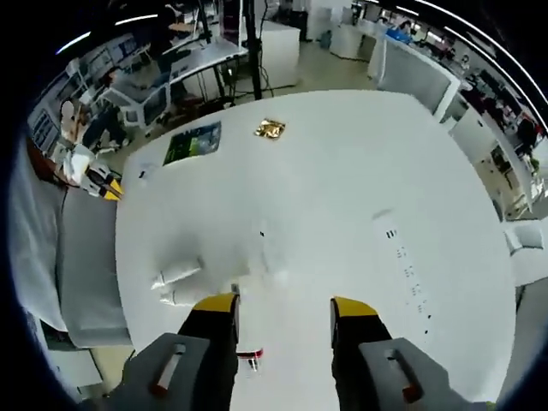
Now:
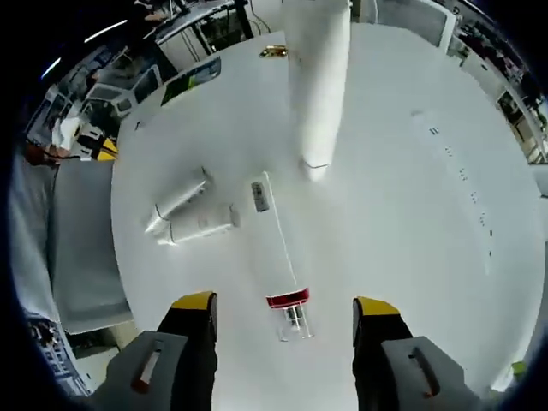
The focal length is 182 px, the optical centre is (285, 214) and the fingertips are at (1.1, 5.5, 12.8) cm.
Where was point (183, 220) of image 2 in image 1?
[183, 292]
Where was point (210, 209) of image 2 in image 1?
[203, 290]
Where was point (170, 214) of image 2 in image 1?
[173, 284]
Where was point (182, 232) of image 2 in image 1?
[182, 300]
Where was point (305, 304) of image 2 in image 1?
[261, 357]
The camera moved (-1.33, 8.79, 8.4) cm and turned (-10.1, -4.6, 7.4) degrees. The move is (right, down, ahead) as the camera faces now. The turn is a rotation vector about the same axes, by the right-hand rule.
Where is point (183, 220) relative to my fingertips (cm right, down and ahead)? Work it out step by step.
Same point in image 1: (183, 292)
Lens distortion: too large to triangulate
Depth by eye ≈ 17.4 cm
Right of the camera ≈ -10.9 cm
Down from the camera ≈ 0.7 cm
Offset = (right, down, depth) - fingertips = (-10.9, 0.7, 17.4) - (1.1, 5.5, 12.8) = (-12.0, -4.8, 4.6) cm
Would the fingertips close on that exact spot? no
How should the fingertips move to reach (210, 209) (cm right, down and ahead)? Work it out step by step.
Same point in image 1: (203, 290)
Lens distortion: too large to triangulate
Depth by eye ≈ 17.2 cm
Right of the camera ≈ -7.5 cm
Down from the camera ≈ -0.5 cm
Offset = (right, down, depth) - fingertips = (-7.5, -0.5, 17.2) - (1.1, 5.5, 12.8) = (-8.6, -6.0, 4.4) cm
Would the fingertips close on that exact spot? no
